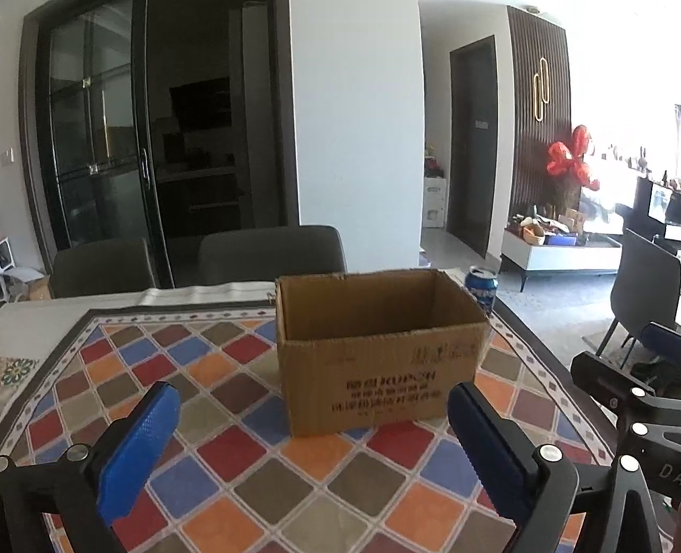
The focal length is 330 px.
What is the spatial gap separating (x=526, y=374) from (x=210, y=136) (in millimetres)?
3517

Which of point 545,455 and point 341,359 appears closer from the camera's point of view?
point 545,455

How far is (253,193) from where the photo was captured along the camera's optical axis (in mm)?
1625

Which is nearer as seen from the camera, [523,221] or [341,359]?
[341,359]

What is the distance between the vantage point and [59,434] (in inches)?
11.85

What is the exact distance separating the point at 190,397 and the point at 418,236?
1.396 metres

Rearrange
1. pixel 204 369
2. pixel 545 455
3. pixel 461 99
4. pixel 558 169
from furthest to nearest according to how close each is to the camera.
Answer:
pixel 461 99 > pixel 558 169 > pixel 204 369 > pixel 545 455

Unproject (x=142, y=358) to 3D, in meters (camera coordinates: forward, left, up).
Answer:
(0.487, 0.347, -0.143)

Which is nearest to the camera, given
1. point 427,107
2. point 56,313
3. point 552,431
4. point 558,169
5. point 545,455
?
point 545,455

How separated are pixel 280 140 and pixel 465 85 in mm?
2602

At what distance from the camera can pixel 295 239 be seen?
80.6cm

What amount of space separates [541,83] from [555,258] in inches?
55.03

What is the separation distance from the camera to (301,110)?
1277 millimetres

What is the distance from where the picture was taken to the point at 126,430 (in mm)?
73

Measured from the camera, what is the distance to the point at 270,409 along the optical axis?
408 millimetres

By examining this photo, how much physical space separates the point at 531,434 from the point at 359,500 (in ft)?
0.806

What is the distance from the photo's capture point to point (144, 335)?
0.551 metres

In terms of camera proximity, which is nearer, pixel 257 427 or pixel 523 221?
pixel 257 427

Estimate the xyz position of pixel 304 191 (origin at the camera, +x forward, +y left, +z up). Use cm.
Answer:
(143.2, 15.9, 38.5)

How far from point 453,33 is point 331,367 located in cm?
375.4

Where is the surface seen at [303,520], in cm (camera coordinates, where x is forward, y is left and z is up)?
(26.2, 3.3, -24.6)

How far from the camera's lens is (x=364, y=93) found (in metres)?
1.287

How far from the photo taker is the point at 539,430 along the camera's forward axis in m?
0.349
